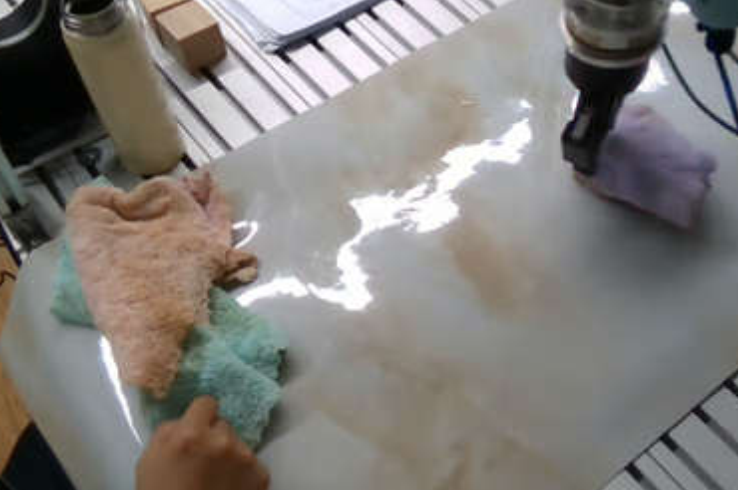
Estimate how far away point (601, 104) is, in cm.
80.1
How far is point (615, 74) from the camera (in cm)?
76.7
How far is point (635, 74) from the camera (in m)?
0.775
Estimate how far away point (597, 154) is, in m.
0.905
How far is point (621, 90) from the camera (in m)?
0.786
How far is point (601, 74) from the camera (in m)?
0.770
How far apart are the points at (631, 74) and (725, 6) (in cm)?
22.0
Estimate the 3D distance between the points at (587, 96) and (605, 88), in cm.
2.1
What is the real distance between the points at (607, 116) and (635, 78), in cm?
6.5
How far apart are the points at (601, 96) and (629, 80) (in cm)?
2.8
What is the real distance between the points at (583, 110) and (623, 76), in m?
0.054
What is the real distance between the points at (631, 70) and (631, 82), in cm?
1.5
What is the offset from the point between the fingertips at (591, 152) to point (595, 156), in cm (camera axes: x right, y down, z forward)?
0.2, 0.5, -1.8
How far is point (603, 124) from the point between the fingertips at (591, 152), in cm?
6.9
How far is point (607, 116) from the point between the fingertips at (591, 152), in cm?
8.4
